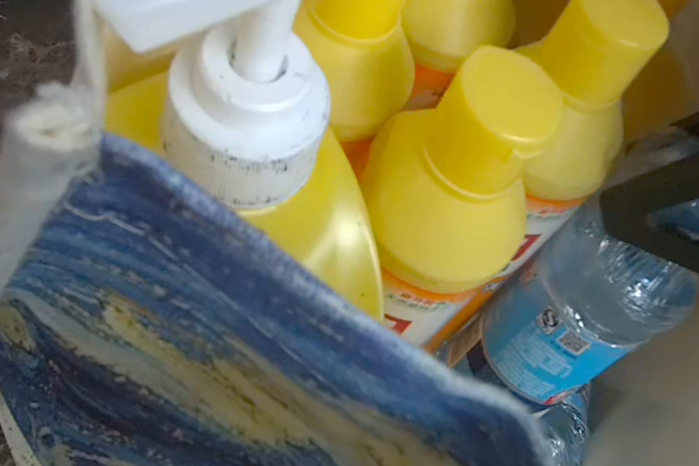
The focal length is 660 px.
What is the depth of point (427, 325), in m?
0.21
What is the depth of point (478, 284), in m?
0.19
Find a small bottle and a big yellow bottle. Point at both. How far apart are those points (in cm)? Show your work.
Small bottle: pixel (349, 23), depth ≈ 18.6 cm
Big yellow bottle: pixel (440, 182), depth ≈ 17.4 cm
Offset across the image ≈ 4.8 cm
Depth offset = 18.6 − 17.4 = 1.2 cm
Distance = √(offset across the image² + depth offset²) = √(4.8² + 1.2²) = 4.9 cm
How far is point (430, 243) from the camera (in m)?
0.18
